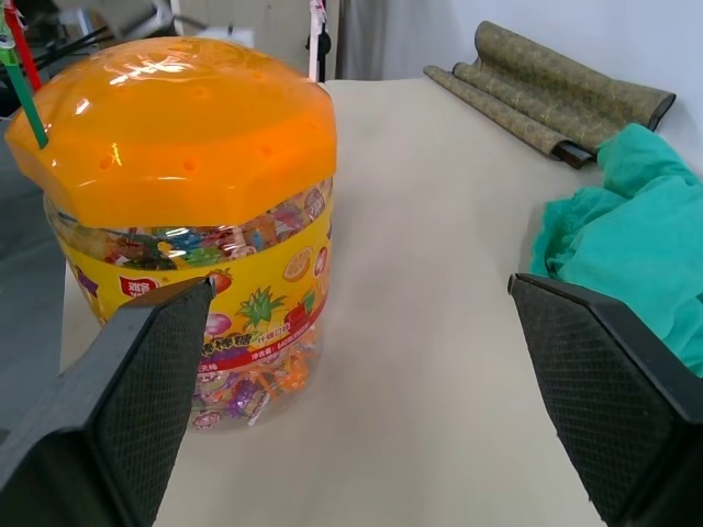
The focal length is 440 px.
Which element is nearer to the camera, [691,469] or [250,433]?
[691,469]

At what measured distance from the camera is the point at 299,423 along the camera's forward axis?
29.4 centimetres

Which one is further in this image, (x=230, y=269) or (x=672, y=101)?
(x=672, y=101)

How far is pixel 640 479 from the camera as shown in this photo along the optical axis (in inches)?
2.40

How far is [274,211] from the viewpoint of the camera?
0.603 feet

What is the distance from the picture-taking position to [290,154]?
0.576 ft

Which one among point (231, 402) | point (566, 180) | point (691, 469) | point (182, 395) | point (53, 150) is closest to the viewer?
point (691, 469)

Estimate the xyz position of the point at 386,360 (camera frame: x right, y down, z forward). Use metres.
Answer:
(0.034, 0.074, 0.330)

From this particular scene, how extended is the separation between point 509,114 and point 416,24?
59.9 centimetres

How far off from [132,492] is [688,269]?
399 mm

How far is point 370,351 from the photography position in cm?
33.5

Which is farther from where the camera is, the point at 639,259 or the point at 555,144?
the point at 555,144

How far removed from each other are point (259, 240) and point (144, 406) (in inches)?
5.02

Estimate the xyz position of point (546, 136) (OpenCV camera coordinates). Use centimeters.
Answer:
(28.0, -17.4, 58.4)

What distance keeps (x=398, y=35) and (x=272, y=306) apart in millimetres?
1185

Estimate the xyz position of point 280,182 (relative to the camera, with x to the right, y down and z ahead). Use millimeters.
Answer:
(-25, -33, 176)

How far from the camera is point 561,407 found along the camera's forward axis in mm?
80

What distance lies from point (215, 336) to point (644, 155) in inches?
18.07

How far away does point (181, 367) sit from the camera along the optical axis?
0.267 ft

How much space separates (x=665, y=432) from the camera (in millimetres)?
57

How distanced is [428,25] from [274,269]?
3.497 feet

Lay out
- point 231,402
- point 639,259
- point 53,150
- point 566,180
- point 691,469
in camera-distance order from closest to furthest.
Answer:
1. point 691,469
2. point 53,150
3. point 231,402
4. point 639,259
5. point 566,180

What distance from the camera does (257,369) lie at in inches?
9.87
